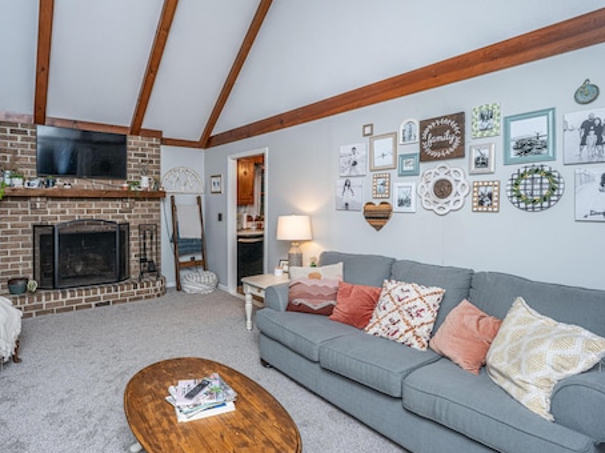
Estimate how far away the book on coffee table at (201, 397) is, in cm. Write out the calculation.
Edge pixels: (170, 404), (234, 390)
Physical size ≈ 31.6 cm
Apparent size = √((234 − 170)² + (404 − 390)²) = 66 px
Focal length ≈ 370 px
Depth = focal length × physical size ÷ apparent size = 370 × 31.6 ÷ 66 = 177.2 cm
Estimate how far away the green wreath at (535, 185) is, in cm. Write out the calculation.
Edge pixels: (509, 184), (561, 184)
Physical size ≈ 32.4 cm
Apparent size = 561 − 509 = 52 px
Depth = focal length × physical size ÷ apparent size = 370 × 32.4 ÷ 52 = 230.5 cm
